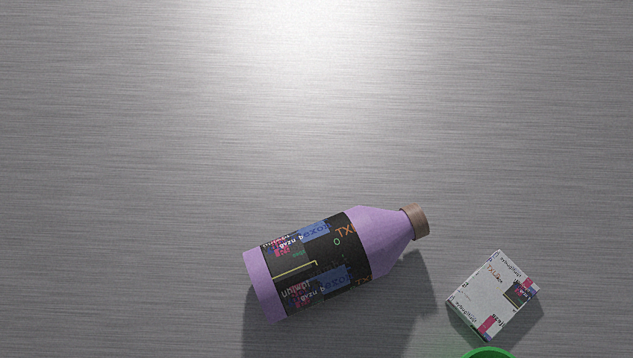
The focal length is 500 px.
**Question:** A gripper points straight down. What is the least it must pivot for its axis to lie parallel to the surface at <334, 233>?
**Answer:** Roughly 70 deg

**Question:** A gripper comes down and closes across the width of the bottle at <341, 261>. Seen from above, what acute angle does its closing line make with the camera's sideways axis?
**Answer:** Roughly 68 deg

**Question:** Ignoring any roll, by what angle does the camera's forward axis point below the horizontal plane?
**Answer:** Roughly 70 deg

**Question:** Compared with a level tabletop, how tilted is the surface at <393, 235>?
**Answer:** Roughly 36 deg

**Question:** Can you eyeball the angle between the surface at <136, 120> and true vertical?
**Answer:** Roughly 90 deg

